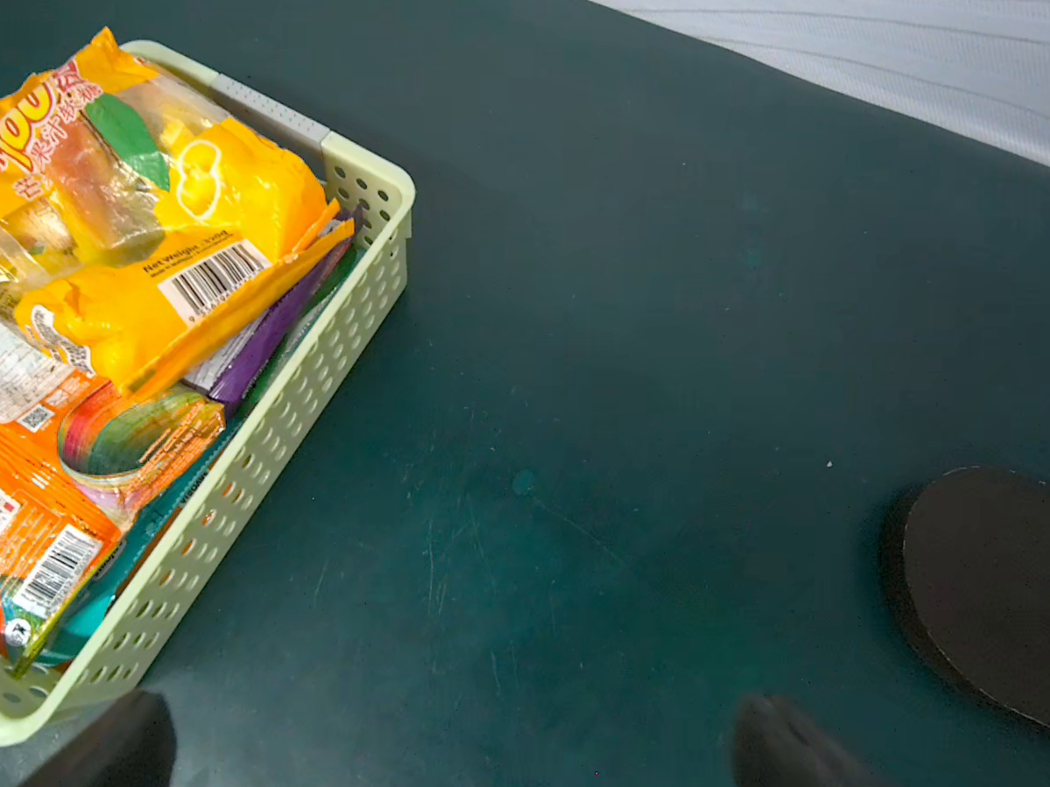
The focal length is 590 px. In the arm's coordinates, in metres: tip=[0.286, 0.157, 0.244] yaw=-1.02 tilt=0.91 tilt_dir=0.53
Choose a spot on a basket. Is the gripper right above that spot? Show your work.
Basket: pixel (292, 389)
Going straight down, the gripper lands at: (433, 710)
Gap right in the image ≈ -0.073 m
Gap up in the image ≈ 0.136 m
Image right, in the arm's axes = (cos(yaw), sin(yaw)) = (cos(-1.02), sin(-1.02)) = (0.523, -0.852)
Image up, in the arm's axes = (-sin(yaw), cos(yaw)) = (0.852, 0.523)
Move = gap right · image right + gap up · image up = -0.073 · (0.523, -0.852) + 0.136 · (0.852, 0.523) = (0.078, 0.133) m
Target = tip + move = (0.286, 0.157) + (0.078, 0.133) = (0.364, 0.290) m
Length of the move = √(0.078² + 0.133²) = 0.154 m
Lined up (within 0.02 m)? 0.154 ≥ 0.02, so no
